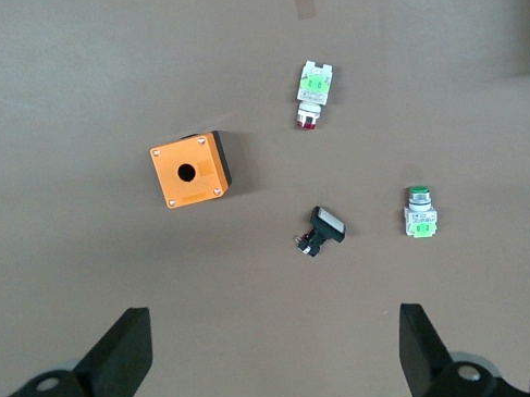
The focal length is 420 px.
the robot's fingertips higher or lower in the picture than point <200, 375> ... higher
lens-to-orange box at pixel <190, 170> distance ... 52.0 centimeters
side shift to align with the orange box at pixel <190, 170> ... left 13.1 centimeters
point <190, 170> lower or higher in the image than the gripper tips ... higher
